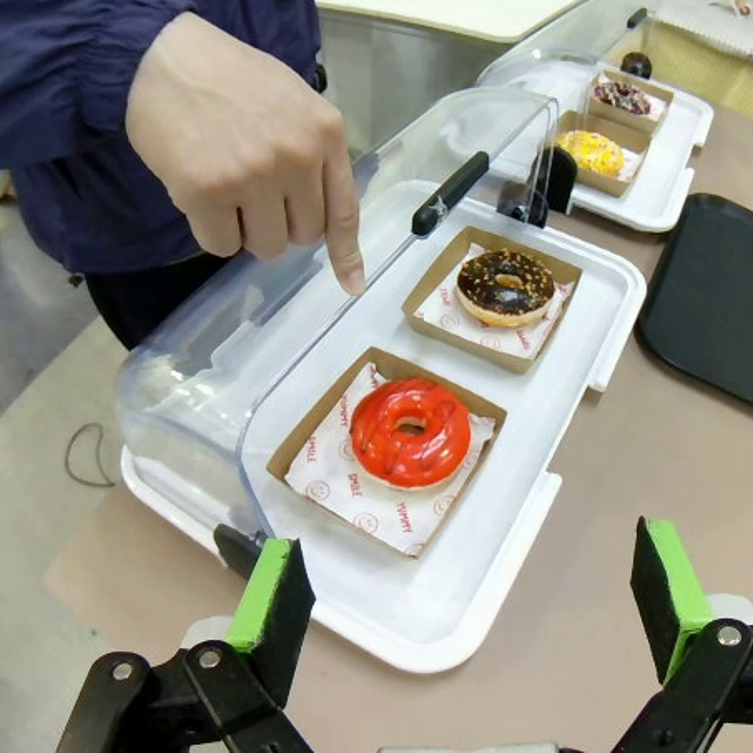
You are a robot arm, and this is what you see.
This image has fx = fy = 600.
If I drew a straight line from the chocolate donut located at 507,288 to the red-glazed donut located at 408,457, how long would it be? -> 210mm.
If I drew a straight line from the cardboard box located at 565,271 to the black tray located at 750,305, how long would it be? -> 230mm.
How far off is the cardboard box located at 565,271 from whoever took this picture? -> 590mm.
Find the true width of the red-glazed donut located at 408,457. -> 89mm.
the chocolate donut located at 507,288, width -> 91mm.
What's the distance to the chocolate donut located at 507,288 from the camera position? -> 557mm.
